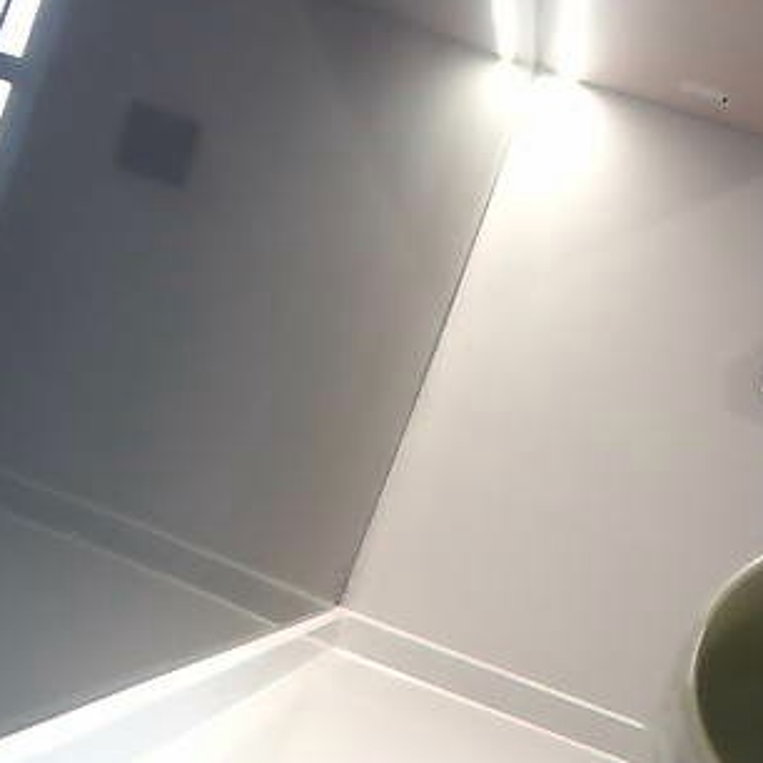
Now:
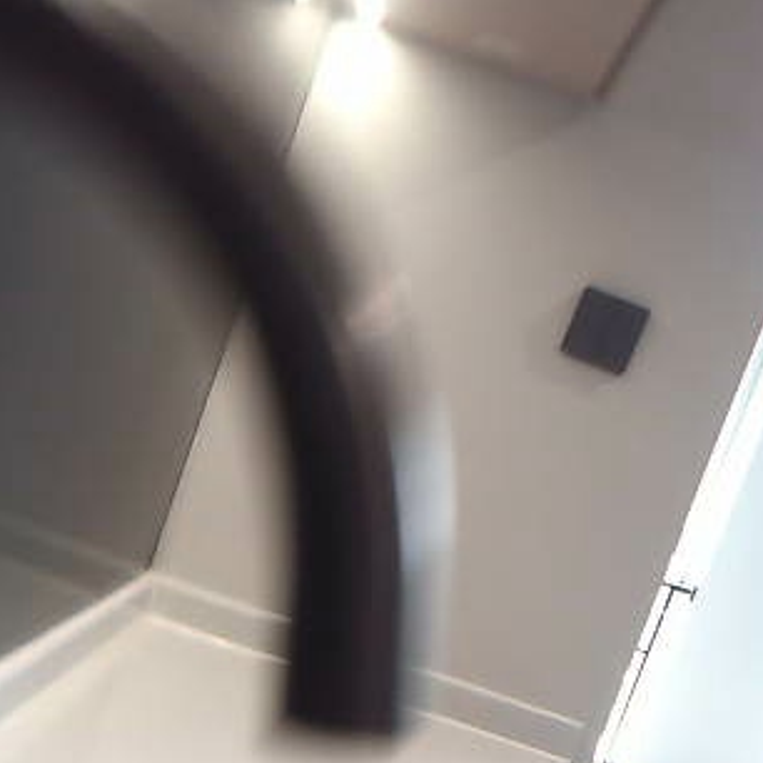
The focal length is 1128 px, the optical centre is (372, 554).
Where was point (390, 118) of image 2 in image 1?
[588, 169]
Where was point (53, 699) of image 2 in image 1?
[264, 708]
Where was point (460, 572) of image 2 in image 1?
[653, 616]
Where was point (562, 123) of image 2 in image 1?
[762, 168]
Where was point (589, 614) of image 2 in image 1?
out of view
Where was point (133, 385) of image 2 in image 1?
[350, 404]
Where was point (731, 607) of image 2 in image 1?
out of view
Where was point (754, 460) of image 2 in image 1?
out of view
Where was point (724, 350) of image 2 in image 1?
out of view
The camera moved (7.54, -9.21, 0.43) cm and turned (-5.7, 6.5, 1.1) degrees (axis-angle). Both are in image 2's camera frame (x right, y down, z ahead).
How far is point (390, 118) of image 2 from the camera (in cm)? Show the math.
In image 1: (588, 169)
Lens distortion: small
With the camera's turn undone = (588, 169) rotated by (5.7, -6.5, -1.1) degrees = (455, 43)
Disparity in y = 43 − 118 = -75 px
Pixels from centre = 43 − 554 = -511 px
Depth = (focal length × move down − pixels from centre × move ahead) ÷ disparity = (1128 × (-9.21) − (-511) × 0.43) ÷ (-75) = (-10388.88 − (-219.73)) ÷ (-75) = -10169.15 ÷ (-75) = 135.6 cm
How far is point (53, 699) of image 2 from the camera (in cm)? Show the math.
In image 1: (264, 708)
Lens distortion: small
With the camera's turn undone = (264, 708) rotated by (5.7, -6.5, -1.1) degrees = (136, 600)
Disparity in y = 600 − 699 = -99 px
Pixels from centre = 600 − 554 = 46 px
Depth = (focal length × move down − pixels from centre × move ahead) ÷ disparity = (1128 × (-9.21) − 46 × 0.43) ÷ (-99) = (-10388.88 − 19.78) ÷ (-99) = -10408.66 ÷ (-99) = 105.1 cm
